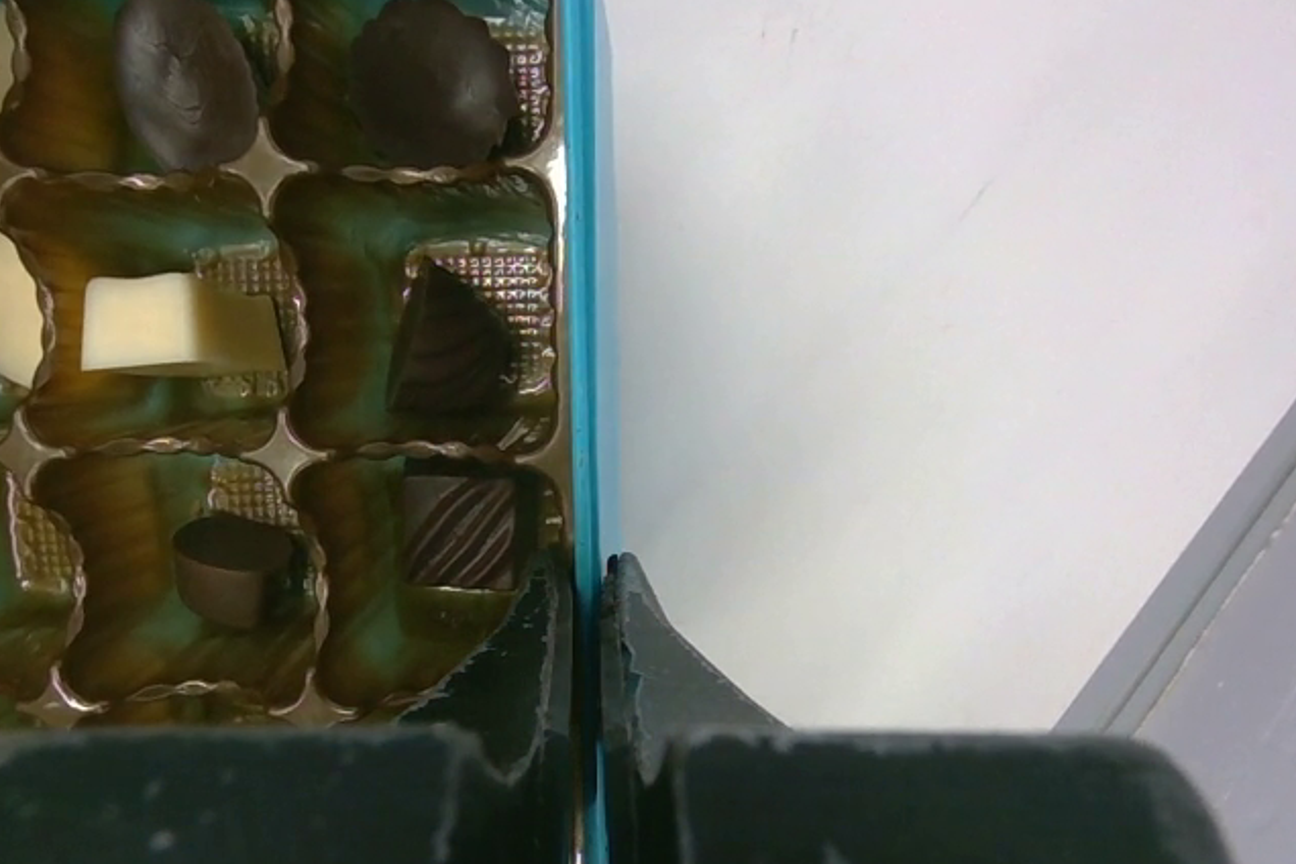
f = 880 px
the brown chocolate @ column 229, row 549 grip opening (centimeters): 2
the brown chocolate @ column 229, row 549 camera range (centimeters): 17
